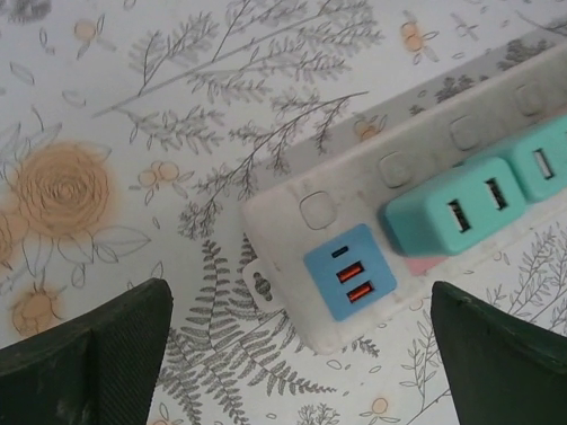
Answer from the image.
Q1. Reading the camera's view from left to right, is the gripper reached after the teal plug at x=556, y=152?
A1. No.

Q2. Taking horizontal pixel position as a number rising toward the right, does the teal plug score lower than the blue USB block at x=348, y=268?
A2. No.

